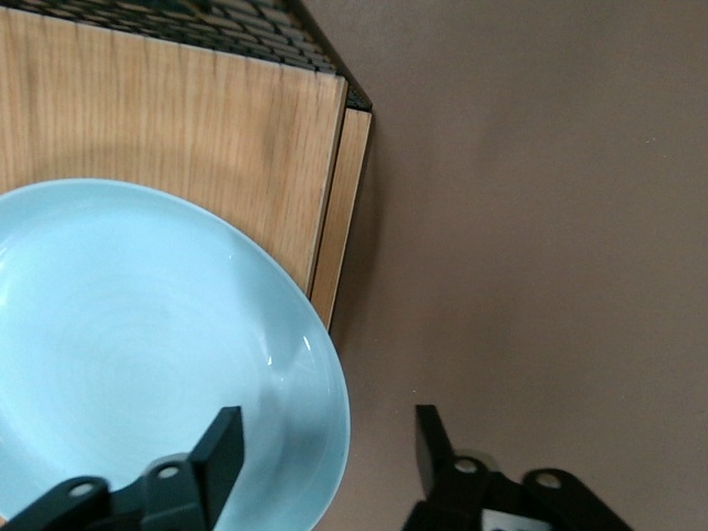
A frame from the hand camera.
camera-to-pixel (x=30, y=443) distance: 180 millimetres
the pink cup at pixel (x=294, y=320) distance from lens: No pink cup visible
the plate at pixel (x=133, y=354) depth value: 176 millimetres
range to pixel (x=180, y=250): 162 millimetres
